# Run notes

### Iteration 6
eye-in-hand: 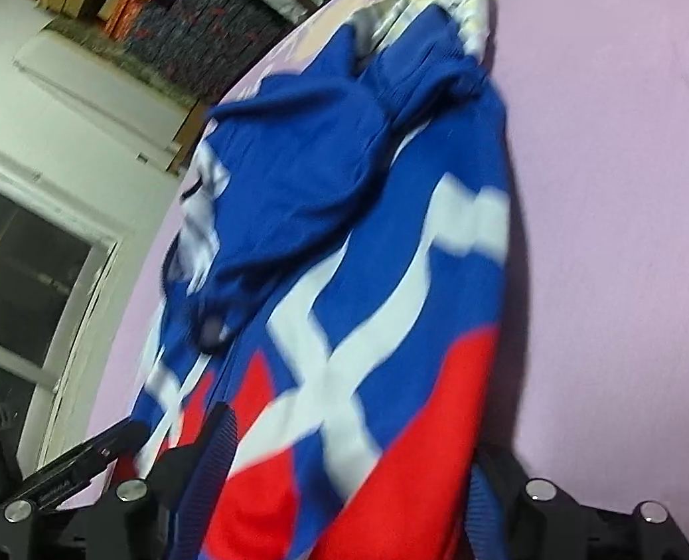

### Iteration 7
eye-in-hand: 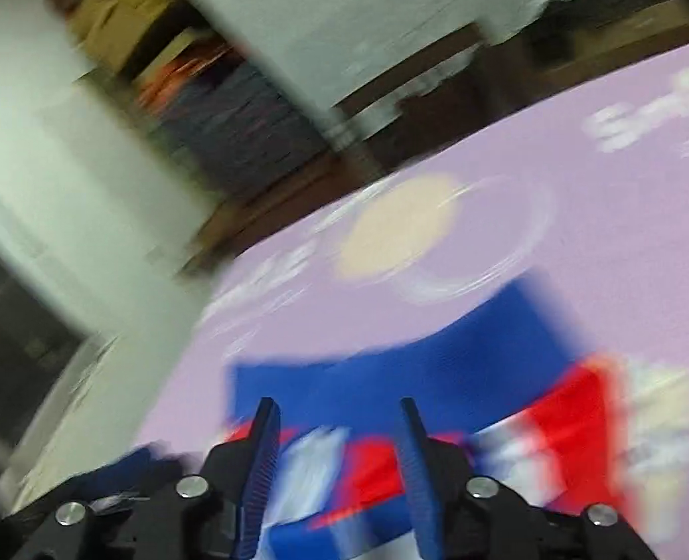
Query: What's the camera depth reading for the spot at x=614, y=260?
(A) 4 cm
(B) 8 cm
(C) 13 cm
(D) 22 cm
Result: (D) 22 cm
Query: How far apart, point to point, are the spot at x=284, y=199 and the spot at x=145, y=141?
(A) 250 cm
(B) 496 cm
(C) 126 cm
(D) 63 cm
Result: (D) 63 cm
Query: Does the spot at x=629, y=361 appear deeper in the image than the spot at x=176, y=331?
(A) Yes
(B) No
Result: (B) No
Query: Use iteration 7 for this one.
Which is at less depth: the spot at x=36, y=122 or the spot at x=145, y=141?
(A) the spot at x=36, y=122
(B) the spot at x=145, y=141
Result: (A) the spot at x=36, y=122
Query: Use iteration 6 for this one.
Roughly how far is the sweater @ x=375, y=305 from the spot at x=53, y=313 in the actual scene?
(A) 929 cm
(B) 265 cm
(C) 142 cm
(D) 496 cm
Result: (C) 142 cm
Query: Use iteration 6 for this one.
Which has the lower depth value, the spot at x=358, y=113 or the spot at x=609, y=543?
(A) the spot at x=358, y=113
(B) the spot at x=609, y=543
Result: (B) the spot at x=609, y=543
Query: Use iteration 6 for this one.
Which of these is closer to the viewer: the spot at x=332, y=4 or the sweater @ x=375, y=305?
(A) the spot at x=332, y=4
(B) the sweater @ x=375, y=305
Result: (B) the sweater @ x=375, y=305
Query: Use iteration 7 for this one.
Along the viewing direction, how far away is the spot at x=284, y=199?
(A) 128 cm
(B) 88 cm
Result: (A) 128 cm
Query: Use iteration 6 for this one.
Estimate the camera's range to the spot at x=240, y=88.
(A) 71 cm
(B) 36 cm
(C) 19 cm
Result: (A) 71 cm
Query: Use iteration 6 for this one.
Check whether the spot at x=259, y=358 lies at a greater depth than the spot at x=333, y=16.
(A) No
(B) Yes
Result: (A) No
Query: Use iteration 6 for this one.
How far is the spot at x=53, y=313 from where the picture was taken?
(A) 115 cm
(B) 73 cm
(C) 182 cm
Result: (A) 115 cm
